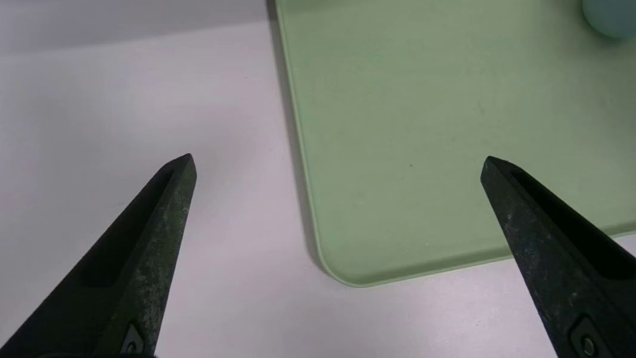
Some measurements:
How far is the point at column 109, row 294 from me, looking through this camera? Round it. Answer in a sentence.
The depth of the point at column 109, row 294 is 7 cm.
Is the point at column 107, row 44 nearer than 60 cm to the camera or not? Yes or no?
Yes
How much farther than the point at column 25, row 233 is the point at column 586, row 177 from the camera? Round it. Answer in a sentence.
Seen from the camera, the point at column 586, row 177 lies further off than the point at column 25, row 233 by about 5 cm.
